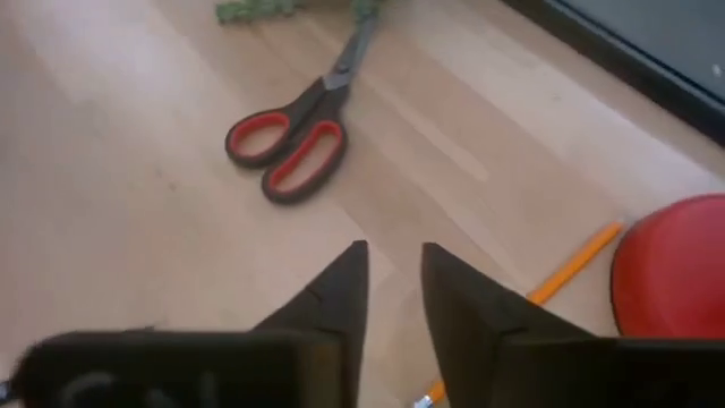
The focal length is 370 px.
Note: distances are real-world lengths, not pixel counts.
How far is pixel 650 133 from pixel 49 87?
1.474ft

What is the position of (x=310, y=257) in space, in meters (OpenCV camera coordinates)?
(-0.030, 0.033, 0.219)

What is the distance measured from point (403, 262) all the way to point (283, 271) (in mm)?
71

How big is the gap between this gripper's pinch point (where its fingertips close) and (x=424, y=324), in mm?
110

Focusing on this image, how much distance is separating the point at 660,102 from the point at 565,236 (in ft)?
0.501

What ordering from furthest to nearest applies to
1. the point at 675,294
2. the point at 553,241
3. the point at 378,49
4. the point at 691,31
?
1. the point at 691,31
2. the point at 378,49
3. the point at 553,241
4. the point at 675,294

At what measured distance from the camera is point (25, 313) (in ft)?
0.650

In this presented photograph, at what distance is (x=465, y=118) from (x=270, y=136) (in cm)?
14.2

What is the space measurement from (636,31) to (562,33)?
6.3 centimetres

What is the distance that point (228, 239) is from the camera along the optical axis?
0.221 m

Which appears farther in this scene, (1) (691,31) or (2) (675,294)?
(1) (691,31)

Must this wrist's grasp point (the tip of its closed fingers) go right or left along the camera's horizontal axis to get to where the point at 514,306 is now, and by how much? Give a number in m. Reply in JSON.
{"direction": "right", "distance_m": 0.018}

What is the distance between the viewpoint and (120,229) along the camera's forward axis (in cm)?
22.2

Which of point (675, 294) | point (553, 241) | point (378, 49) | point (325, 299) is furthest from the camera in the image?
point (378, 49)

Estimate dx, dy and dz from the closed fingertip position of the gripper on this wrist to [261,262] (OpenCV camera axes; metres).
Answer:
(-0.070, 0.016, 0.107)

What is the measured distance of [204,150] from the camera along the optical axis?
0.817ft

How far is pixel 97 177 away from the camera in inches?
9.31

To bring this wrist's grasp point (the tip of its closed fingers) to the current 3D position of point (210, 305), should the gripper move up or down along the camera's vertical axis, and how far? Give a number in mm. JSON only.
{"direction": "down", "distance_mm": 39}

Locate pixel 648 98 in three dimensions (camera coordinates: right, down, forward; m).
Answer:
(0.228, -0.083, 0.288)

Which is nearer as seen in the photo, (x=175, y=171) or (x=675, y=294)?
(x=675, y=294)

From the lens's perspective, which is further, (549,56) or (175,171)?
(549,56)

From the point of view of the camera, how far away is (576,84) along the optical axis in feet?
0.955

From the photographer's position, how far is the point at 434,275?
8.9 centimetres

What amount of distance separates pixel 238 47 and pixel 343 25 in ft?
0.292

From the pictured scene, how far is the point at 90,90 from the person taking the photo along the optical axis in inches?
10.55

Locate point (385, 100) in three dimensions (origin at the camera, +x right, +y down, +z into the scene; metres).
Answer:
(0.018, -0.077, 0.275)

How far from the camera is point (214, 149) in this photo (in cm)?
25.0
